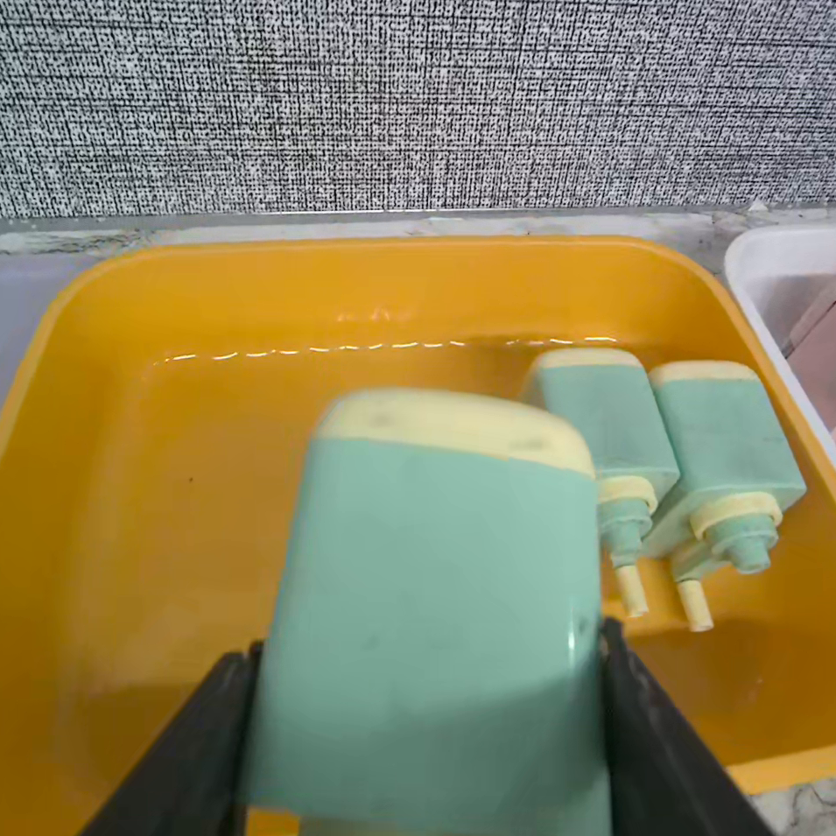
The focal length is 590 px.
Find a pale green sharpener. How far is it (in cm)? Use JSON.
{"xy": [428, 746], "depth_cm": 7.3}
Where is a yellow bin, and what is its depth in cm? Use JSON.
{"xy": [113, 564], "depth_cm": 27.3}
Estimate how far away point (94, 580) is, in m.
0.27
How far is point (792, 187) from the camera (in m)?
0.53
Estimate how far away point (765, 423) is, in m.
0.25
